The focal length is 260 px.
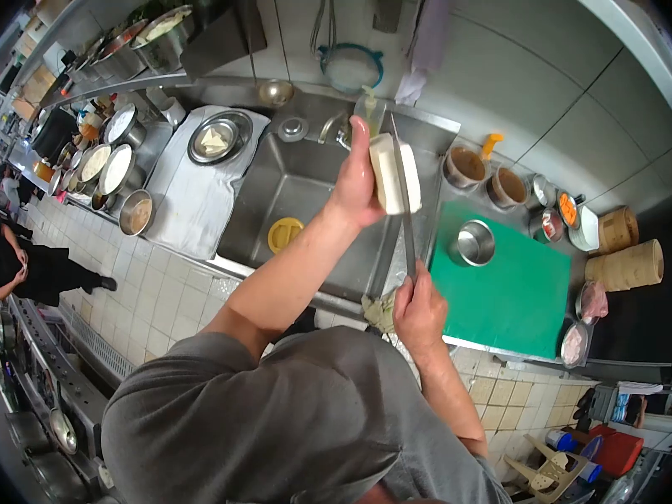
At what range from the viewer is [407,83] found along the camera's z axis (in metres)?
0.534

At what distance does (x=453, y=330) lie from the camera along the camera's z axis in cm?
65.1

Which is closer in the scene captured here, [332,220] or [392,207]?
[392,207]

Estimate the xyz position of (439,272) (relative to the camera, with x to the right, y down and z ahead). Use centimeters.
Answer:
(28.5, 5.7, 67.6)

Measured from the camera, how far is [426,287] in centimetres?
34.4

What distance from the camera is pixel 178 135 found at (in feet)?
2.751

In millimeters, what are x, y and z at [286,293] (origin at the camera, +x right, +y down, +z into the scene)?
(-68, 58, 351)

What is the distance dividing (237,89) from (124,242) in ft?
6.714

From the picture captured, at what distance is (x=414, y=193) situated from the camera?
0.874ft

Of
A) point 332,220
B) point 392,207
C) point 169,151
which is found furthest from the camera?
point 169,151

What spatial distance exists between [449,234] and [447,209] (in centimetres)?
8.7

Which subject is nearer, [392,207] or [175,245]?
[392,207]

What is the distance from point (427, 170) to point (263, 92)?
0.593m

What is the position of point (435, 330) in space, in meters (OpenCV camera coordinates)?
(0.153, 0.120, 0.363)

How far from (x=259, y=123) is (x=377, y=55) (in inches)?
19.02

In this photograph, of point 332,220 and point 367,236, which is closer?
point 332,220

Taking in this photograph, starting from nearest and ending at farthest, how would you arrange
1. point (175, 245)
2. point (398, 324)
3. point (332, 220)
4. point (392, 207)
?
point (392, 207), point (332, 220), point (398, 324), point (175, 245)

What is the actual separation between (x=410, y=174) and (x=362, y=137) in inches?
2.87

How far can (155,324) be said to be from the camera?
167.3cm

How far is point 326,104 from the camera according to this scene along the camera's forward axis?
81.8cm

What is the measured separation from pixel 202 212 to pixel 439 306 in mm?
756

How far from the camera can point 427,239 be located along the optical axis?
73.6cm

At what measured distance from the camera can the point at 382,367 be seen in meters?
0.329
